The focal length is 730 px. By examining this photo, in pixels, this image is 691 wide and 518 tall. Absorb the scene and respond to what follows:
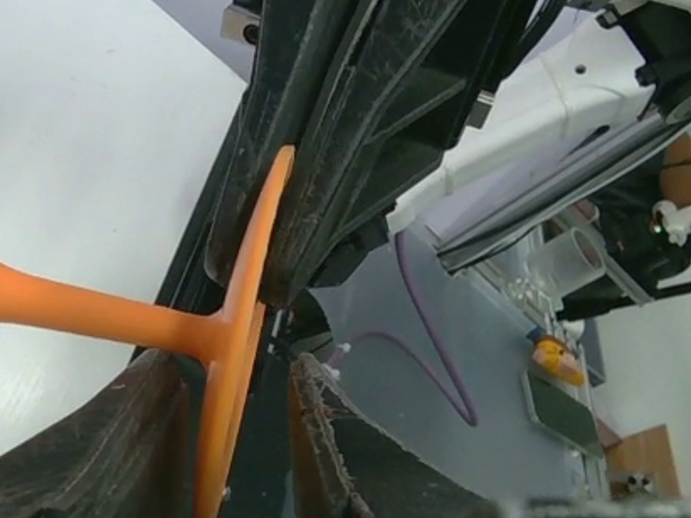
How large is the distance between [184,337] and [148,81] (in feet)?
1.864

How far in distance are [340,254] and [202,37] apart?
398mm

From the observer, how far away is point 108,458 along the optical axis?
0.280ft

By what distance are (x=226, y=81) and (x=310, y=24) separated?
0.626m

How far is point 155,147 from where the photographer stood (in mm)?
611

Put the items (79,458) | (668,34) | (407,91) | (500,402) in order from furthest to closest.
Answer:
(500,402) → (668,34) → (407,91) → (79,458)

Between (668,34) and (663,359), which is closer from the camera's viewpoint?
(668,34)

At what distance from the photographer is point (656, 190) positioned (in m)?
1.484

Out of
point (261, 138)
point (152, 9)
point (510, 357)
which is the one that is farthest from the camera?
point (510, 357)

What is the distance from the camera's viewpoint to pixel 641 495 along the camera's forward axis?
2596mm

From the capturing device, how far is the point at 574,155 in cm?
81.5

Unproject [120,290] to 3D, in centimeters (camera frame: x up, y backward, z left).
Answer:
(-2.2, -50.1, 16.0)

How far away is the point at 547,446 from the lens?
33.45 inches

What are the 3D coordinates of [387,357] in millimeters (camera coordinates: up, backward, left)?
(-94, -704, -38)

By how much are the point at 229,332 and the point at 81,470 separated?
0.047 m

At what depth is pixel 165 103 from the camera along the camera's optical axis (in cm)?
65.2

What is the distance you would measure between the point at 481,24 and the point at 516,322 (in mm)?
818

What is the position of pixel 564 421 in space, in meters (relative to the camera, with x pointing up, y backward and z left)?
(-0.194, -0.897, -0.256)

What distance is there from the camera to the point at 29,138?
20.05 inches

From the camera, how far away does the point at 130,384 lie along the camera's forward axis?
11.7cm

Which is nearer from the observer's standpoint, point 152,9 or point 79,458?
point 79,458

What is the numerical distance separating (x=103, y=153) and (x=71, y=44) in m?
0.112

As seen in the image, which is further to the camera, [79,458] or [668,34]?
[668,34]
